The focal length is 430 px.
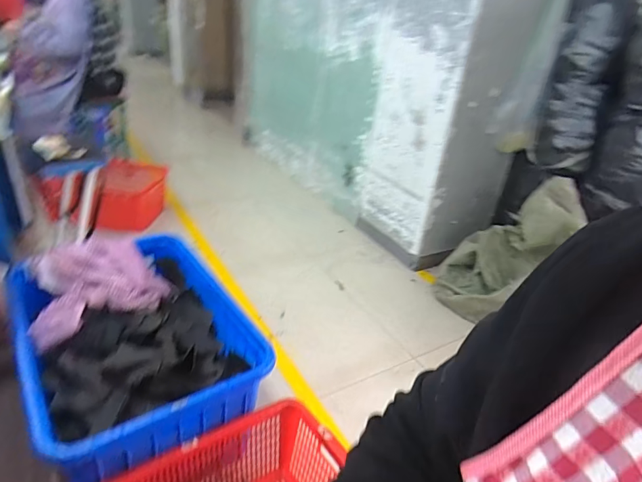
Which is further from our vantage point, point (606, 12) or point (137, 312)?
point (606, 12)

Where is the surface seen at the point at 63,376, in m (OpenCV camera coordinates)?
(-0.607, 0.318, 1.003)

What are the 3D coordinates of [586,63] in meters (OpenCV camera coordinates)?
(1.176, -0.783, 1.882)

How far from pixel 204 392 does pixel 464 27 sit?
1.634 metres

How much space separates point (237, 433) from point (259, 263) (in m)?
1.070

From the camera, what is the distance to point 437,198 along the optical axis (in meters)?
2.030

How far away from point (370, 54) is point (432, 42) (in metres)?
0.472

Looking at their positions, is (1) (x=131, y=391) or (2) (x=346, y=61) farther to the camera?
(2) (x=346, y=61)

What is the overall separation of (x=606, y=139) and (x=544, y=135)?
0.274 metres

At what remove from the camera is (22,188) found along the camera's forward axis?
201.1 cm

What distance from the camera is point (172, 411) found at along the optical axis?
87.9cm

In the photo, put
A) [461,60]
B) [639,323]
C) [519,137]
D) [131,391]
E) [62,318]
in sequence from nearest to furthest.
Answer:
[639,323]
[131,391]
[62,318]
[461,60]
[519,137]

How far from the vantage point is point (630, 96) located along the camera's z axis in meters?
1.878

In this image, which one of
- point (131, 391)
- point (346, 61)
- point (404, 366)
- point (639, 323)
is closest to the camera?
point (639, 323)

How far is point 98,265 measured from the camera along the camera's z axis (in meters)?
1.310

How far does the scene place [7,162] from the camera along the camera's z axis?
196.9 cm

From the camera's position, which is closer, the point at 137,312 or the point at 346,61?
the point at 137,312

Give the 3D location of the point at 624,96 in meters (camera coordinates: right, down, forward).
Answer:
(1.340, -0.638, 1.878)

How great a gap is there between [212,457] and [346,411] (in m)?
0.490

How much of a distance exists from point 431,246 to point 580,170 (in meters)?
0.741

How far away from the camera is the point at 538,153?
2037mm

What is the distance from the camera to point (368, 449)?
1.098 ft

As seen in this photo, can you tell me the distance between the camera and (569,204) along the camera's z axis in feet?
5.180
